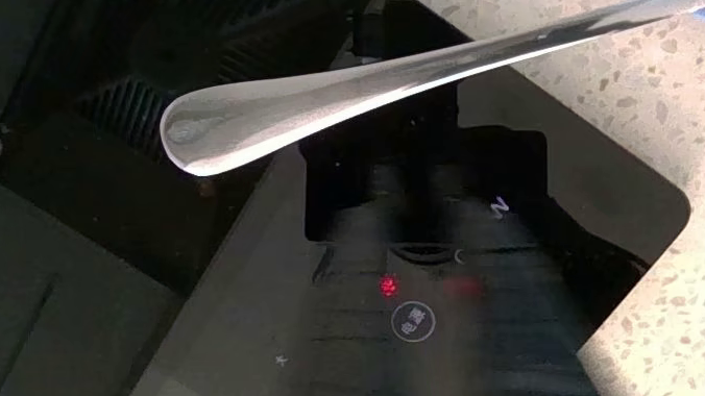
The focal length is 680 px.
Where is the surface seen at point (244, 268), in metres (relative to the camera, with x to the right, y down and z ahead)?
(-0.030, 0.020, 0.190)

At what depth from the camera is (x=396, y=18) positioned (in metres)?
0.176

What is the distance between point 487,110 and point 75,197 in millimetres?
115

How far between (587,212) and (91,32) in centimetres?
13.8

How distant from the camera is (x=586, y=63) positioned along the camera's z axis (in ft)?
0.577

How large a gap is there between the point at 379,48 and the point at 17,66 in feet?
0.315

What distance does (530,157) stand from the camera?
17.8 cm

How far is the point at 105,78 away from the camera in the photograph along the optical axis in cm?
18.3

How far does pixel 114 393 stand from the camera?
0.201 meters

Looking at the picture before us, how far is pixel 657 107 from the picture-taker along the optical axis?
0.177 metres

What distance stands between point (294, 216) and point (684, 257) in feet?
0.354

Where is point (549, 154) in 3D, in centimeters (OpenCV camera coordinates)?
(5.1, -1.1, 17.8)

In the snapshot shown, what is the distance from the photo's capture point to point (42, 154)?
0.188 m

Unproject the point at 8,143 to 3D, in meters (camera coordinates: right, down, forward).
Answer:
(-0.094, -0.015, 0.188)

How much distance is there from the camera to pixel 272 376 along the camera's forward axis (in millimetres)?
198

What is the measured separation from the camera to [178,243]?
191mm

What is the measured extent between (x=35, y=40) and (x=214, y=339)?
0.307 feet

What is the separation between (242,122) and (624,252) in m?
0.107
